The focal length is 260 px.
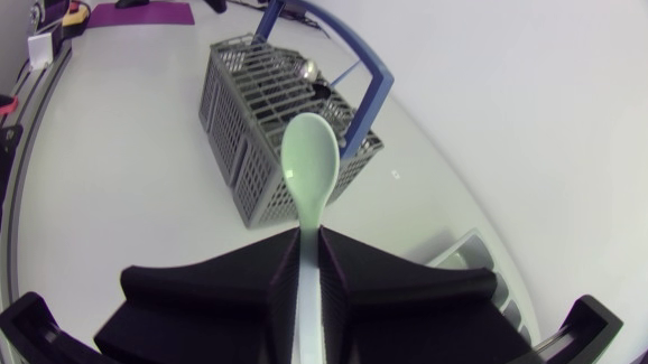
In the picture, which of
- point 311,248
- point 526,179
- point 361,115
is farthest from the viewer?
point 526,179

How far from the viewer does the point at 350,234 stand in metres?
0.347

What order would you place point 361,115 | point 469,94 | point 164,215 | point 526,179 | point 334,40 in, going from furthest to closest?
point 334,40 → point 469,94 → point 526,179 → point 164,215 → point 361,115

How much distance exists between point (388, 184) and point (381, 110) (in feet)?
0.938

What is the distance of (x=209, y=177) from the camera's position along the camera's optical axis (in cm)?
29.9

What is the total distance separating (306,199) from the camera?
10.3cm

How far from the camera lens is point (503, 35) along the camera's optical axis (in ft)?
1.491

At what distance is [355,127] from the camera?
216 millimetres

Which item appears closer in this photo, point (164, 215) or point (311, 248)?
point (311, 248)

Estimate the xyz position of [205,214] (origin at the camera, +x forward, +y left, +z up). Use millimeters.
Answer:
(267, 134, -39)

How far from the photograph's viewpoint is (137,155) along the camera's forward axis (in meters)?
0.261

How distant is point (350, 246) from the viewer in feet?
0.245

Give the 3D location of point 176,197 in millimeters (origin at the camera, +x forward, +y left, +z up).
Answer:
(260, 170, -20)

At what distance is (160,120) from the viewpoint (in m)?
0.312

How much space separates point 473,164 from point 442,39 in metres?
0.366

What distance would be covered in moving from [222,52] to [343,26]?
0.166 metres

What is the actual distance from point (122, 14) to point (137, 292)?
842mm

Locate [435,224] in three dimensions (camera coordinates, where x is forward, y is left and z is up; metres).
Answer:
(0.451, -0.213, -0.083)

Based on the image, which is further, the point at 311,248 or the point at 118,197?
the point at 118,197

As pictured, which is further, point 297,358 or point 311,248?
point 297,358

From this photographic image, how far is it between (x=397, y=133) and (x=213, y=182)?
0.465 metres

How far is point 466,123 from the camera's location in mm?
603
